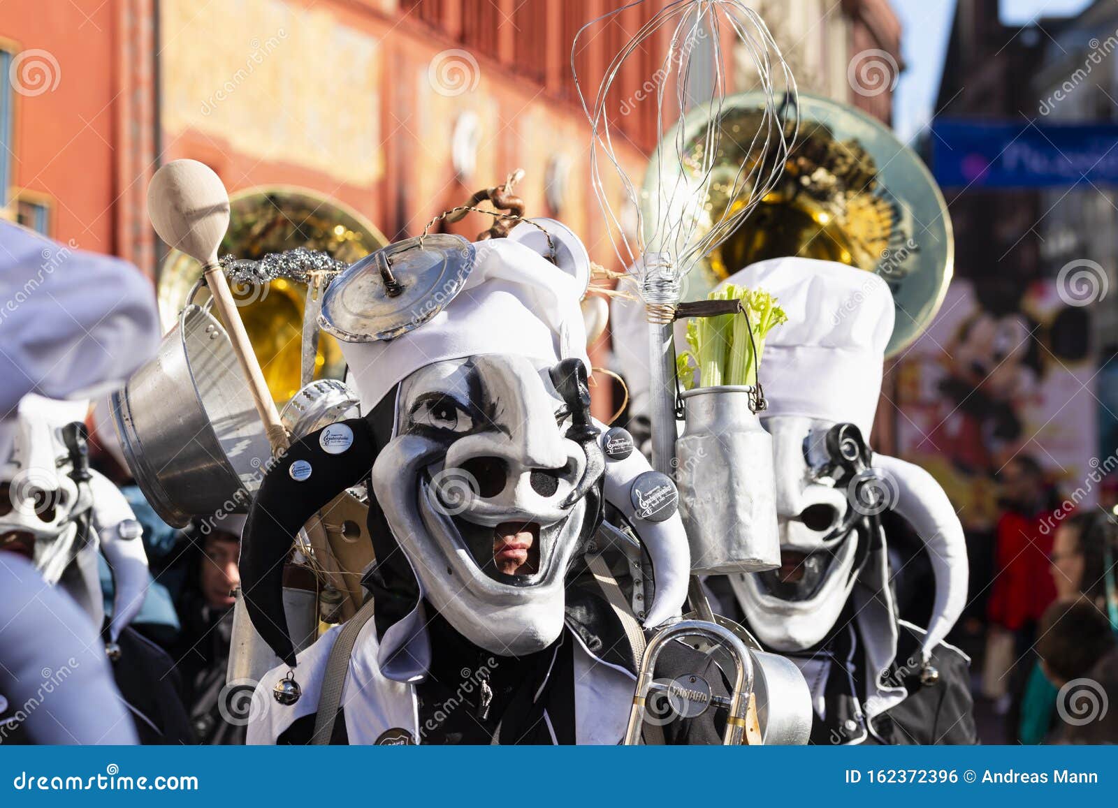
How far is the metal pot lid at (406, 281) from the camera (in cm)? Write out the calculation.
Edges: (320, 326), (475, 249)
True size ≈ 32.3 cm
Apparent size = √((475 - 320)² + (326 - 249)²) = 173 px
Focal length ≈ 3360 px
Distance from the camera = focal length · true size / apparent size = 3360 · 32.3 / 173 = 627.3 cm
